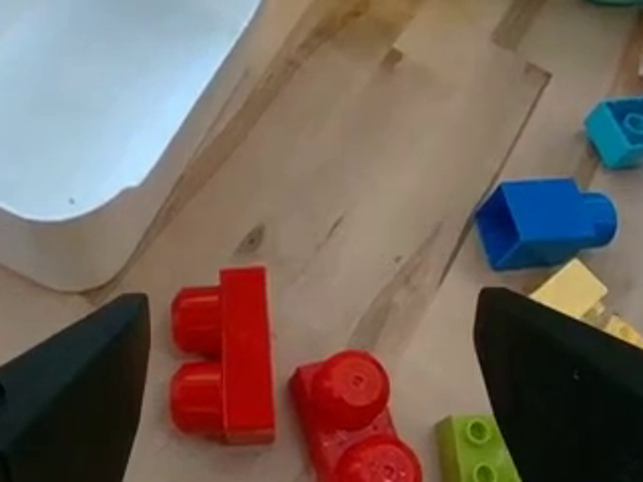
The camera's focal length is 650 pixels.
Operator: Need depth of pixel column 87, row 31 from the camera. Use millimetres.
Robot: The distance from the camera to pixel column 87, row 31 is 337 millimetres.
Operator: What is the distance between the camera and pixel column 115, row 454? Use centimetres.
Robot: Pixel column 115, row 454 appears at a camera distance of 8.8 centimetres.
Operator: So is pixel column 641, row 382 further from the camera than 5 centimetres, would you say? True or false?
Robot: True
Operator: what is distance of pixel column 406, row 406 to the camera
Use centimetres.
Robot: Pixel column 406, row 406 has a depth from the camera of 28.4 centimetres.
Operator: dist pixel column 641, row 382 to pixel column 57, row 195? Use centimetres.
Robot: The Euclidean distance from pixel column 641, row 382 to pixel column 57, row 195 measures 26.8 centimetres.
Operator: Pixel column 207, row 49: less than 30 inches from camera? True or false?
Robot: True
